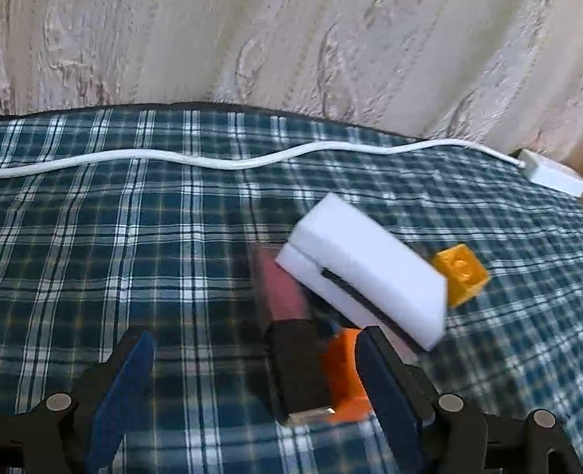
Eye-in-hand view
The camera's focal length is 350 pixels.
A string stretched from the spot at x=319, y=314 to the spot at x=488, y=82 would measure 32.6 cm.
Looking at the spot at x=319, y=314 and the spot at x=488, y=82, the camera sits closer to the spot at x=319, y=314.
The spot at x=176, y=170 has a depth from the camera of 23.2 cm.
